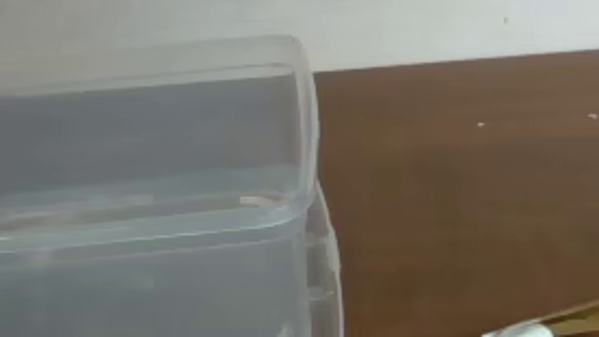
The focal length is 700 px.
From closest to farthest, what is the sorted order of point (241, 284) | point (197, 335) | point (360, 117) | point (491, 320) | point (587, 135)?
point (241, 284) < point (197, 335) < point (491, 320) < point (587, 135) < point (360, 117)

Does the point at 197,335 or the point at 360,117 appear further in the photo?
the point at 360,117

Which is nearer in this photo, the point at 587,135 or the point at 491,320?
the point at 491,320

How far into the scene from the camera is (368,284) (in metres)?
0.377

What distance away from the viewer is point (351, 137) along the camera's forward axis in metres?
0.516

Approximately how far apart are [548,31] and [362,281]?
0.336 meters

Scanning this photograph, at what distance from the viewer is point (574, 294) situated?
35.4 cm

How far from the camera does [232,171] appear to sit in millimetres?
461

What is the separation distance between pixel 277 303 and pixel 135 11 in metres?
0.384

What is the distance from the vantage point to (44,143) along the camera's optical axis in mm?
446

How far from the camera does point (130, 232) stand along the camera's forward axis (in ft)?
0.839

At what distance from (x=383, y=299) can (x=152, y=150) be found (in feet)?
0.597

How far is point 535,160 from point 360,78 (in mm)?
185

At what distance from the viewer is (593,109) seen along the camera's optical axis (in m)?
0.517

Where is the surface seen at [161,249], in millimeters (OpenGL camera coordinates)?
(-51, -30, -259)

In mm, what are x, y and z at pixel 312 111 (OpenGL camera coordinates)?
(6, 28, -342)

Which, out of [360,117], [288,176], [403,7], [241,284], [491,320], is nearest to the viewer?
[241,284]

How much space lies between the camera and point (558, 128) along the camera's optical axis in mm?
500

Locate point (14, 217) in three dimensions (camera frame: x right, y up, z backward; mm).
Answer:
(-187, -32, -458)

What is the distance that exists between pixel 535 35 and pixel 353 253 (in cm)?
31.0

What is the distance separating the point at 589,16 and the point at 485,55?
9.0 cm

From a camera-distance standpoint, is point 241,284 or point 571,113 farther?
point 571,113

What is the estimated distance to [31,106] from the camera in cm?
43.2
